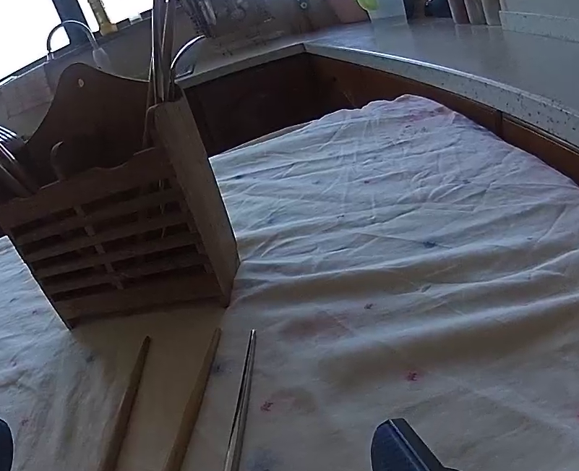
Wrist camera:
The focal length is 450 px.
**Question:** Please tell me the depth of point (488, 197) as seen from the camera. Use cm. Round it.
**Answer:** around 34 cm

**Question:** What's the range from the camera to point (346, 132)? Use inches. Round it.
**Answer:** around 21 in

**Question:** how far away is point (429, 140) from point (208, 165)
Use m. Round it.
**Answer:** around 0.27 m

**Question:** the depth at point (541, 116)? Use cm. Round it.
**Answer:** around 36 cm

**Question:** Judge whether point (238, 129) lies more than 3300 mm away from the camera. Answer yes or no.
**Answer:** no

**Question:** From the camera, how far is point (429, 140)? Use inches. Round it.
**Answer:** around 18 in

